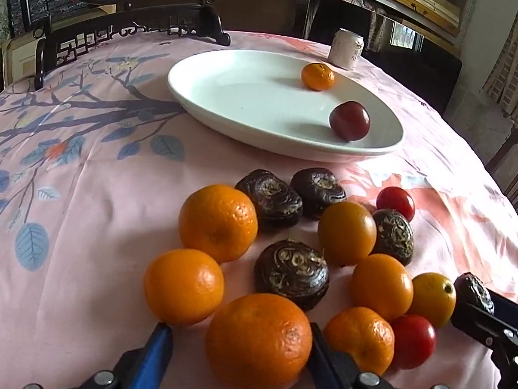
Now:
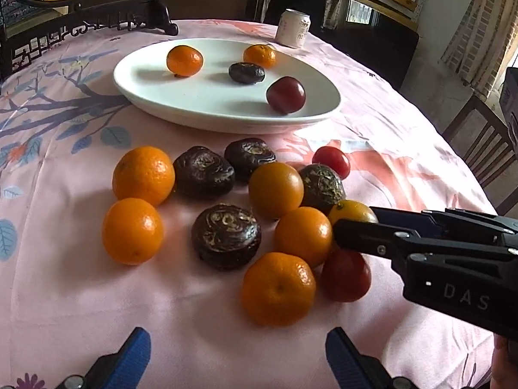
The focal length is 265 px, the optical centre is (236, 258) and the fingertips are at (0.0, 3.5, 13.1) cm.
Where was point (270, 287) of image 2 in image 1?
[353, 350]
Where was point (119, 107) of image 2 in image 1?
[172, 114]
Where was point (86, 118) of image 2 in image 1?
[134, 122]
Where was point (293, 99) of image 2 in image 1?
[358, 126]
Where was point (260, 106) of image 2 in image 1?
[322, 130]
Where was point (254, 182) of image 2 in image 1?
[325, 220]
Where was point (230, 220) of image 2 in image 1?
[300, 261]
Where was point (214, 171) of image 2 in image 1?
[282, 201]
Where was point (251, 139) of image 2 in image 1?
[320, 170]
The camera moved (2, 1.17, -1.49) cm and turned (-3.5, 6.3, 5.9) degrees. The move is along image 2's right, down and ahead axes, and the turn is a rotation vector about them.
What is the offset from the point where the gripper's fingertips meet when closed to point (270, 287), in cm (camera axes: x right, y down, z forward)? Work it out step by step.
In image 1: (353, 350)
Lens distortion: too large to triangulate
Depth ≈ 12.1 cm
Right of the camera = (x - centre x) × depth / focal length = (270 - 236) × 12.1 / 265 = 1.6 cm
Down from the camera = (y - centre y) × depth / focal length = (287 - 258) × 12.1 / 265 = 1.3 cm
From the fingertips = (right, down, depth) - fingertips = (1.6, 1.3, 12.1) - (0.0, 3.5, 13.1) = (1.6, -2.2, -1.0) cm
Between the fingers? no
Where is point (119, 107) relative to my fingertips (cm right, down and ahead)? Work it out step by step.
In image 1: (172, 114)
Lens distortion: too large to triangulate
Depth ≈ 22.0 cm
Right of the camera ≈ -12.1 cm
Down from the camera ≈ -15.6 cm
From the fingertips = (right, down, depth) - fingertips = (-12.1, -15.6, 22.0) - (0.0, 3.5, 13.1) = (-12.1, -19.1, 8.9) cm
Between the fingers? no
